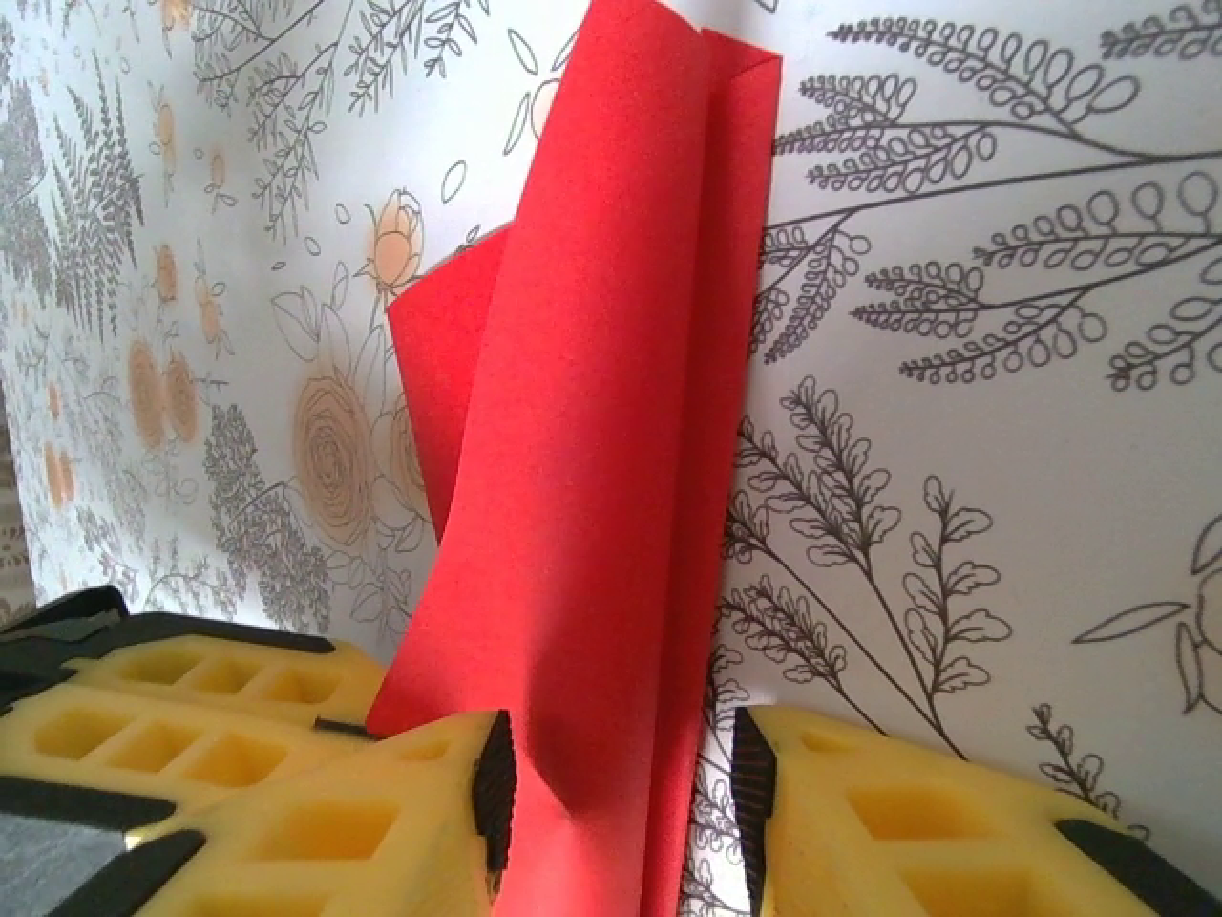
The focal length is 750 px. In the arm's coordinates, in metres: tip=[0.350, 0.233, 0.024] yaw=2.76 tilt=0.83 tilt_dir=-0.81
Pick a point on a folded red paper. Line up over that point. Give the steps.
Folded red paper: pixel (611, 442)
Going straight down, the gripper lands at: (626, 742)
Offset right in the image ~ 0.003 m
Offset up in the image ~ 0.038 m
Image right, in the arm's axes = (cos(yaw), sin(yaw)) = (cos(2.76), sin(2.76)) = (-0.928, 0.372)
Image up, in the arm's axes = (-sin(yaw), cos(yaw)) = (-0.372, -0.928)
Move = offset right * image right + offset up * image up = 0.003 * (-0.928, 0.372) + 0.038 * (-0.372, -0.928) = (-0.017, -0.034) m
Goal = tip + move = (0.350, 0.233) + (-0.017, -0.034) = (0.333, 0.199) m
Distance to move = sqrt((-0.017)**2 + (-0.034)**2) = 0.038 m
Lined up to begin with (within 0.02 m)? 0.038 >= 0.02, so no
